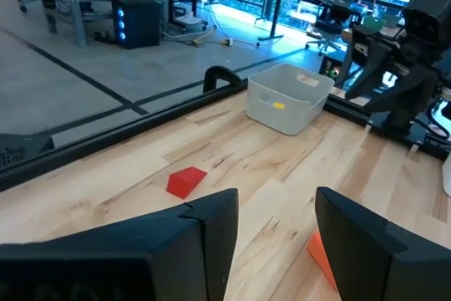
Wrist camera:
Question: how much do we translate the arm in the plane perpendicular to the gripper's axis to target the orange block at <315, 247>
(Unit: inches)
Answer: That's 2.5 in to the right and 6.3 in down.

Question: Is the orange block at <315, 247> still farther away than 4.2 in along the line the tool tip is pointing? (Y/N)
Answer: Y

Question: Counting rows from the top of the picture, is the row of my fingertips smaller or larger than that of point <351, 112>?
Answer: The row number is larger for the fingertips.

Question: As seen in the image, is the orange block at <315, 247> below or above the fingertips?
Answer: The orange block at <315, 247> appears below the fingertips in the image.

